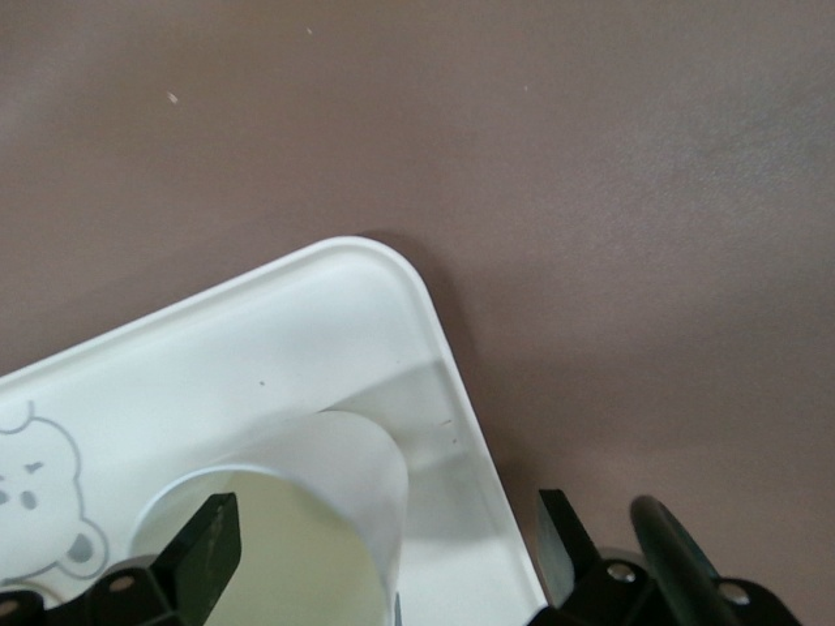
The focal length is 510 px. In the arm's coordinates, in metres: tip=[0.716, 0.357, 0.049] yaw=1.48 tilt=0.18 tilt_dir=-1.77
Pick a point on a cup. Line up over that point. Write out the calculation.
Cup: pixel (328, 484)
Going straight down, the gripper lands at: (387, 498)
Error right in the image ≈ -0.012 m
Error up in the image ≈ 0.013 m
Image right, in the arm's axes = (cos(yaw), sin(yaw)) = (cos(1.48), sin(1.48)) = (0.091, 0.996)
Image up, in the arm's axes = (-sin(yaw), cos(yaw)) = (-0.996, 0.091)
Move = error right × image right + error up × image up = -0.012 × (0.091, 0.996) + 0.013 × (-0.996, 0.091) = (-0.014, -0.011) m
Target = tip + move = (0.716, 0.357) + (-0.014, -0.011) = (0.702, 0.346) m
Length of the move = √((-0.014)² + (-0.011)²) = 0.018 m
Lined up before moving (within 0.02 m)? 0.018 < 0.02, so yes
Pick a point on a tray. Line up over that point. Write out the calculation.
Tray: pixel (262, 339)
Going straight down, the gripper lands at: (387, 498)
Error right in the image ≈ -0.064 m
Error up in the image ≈ 0.045 m
Image right, in the arm's axes = (cos(yaw), sin(yaw)) = (cos(1.48), sin(1.48)) = (0.091, 0.996)
Image up, in the arm's axes = (-sin(yaw), cos(yaw)) = (-0.996, 0.091)
Move = error right × image right + error up × image up = -0.064 × (0.091, 0.996) + 0.045 × (-0.996, 0.091) = (-0.051, -0.060) m
Target = tip + move = (0.716, 0.357) + (-0.051, -0.060) = (0.665, 0.297) m
Length of the move = √((-0.051)² + (-0.060)²) = 0.079 m
Lined up before moving (within 0.02 m)? 0.079 ≥ 0.02, so no
